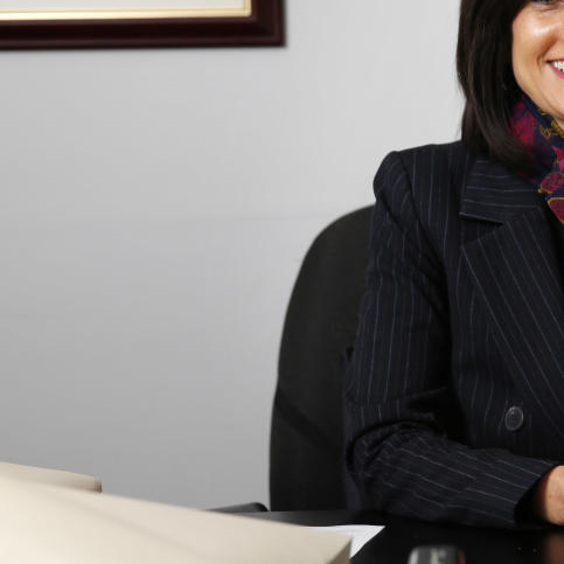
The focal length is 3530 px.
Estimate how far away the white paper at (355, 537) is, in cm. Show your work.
Edges: (318, 528), (383, 528)
True size ~ 5.6 cm
Size in pixels = 383 - 318 = 65 px
Distance = focal length * true size / size in pixels = 3530 * 5.6 / 65 = 304.1 cm
